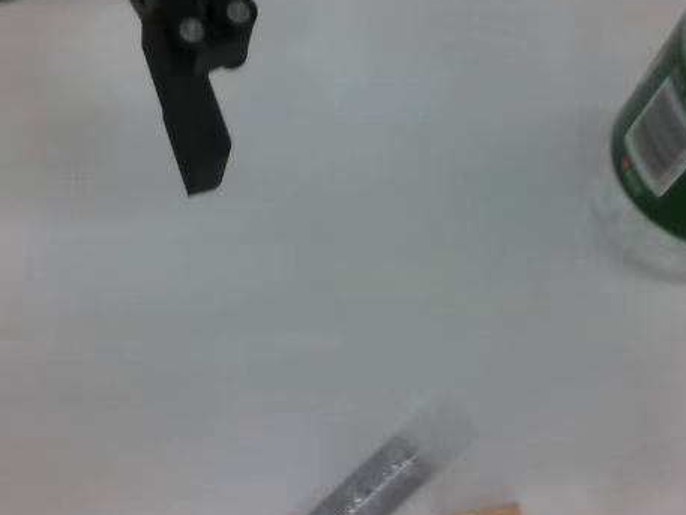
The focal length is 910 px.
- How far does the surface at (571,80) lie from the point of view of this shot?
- 30.9 cm.
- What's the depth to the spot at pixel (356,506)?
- 24.1 cm.
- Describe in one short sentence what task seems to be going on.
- A gripper seems to be moving over a pale surface, perhaps to pick up one of the objects on it.
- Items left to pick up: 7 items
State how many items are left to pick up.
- 7 items
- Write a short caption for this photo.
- Gripper above a few objects on a pale surface
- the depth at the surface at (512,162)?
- 29.3 cm.
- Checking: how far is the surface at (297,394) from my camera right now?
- 25.7 cm.
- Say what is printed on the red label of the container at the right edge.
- The label is green rather than red, and it has a white patch with what looks like a barcode.
